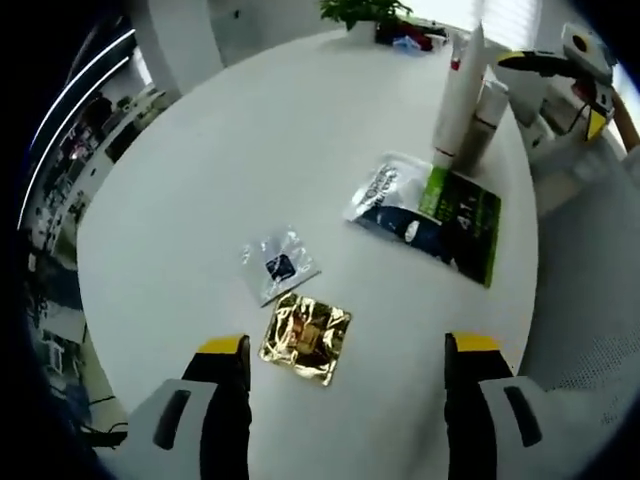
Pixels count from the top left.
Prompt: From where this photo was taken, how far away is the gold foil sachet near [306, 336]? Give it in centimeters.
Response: 15.7 centimeters

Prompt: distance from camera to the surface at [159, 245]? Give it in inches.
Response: 8.1 inches

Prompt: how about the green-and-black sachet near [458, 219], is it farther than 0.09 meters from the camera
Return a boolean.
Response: True

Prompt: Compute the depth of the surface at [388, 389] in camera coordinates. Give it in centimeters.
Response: 13.4 centimeters

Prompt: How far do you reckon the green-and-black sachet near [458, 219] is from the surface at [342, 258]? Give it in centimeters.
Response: 12.4 centimeters

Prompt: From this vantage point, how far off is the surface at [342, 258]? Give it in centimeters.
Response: 18.4 centimeters

